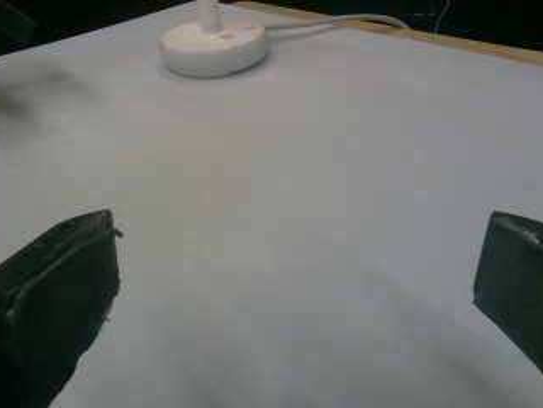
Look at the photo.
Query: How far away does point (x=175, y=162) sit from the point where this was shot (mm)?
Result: 265
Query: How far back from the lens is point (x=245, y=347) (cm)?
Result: 15.7
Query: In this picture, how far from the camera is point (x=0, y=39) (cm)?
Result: 49.2
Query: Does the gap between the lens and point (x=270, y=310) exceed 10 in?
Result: no
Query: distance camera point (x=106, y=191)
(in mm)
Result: 244
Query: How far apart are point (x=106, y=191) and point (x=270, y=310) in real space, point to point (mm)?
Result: 145
